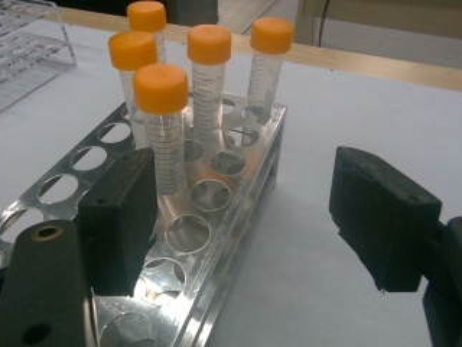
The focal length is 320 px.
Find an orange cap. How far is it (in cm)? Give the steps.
Position in the image: (272, 29)
Opposite edges: (251, 36), (292, 36)
Size in the image = 292 - 251 = 41 px
Real size ≈ 2.0 cm
Distance from the camera = focal length · real size / size in the image = 320 · 2.0 / 41 = 15.6 cm
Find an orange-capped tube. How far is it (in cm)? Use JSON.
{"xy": [208, 39], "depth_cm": 14.2}
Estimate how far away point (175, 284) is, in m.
0.12
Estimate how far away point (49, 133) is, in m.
0.30
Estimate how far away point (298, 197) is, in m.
0.24
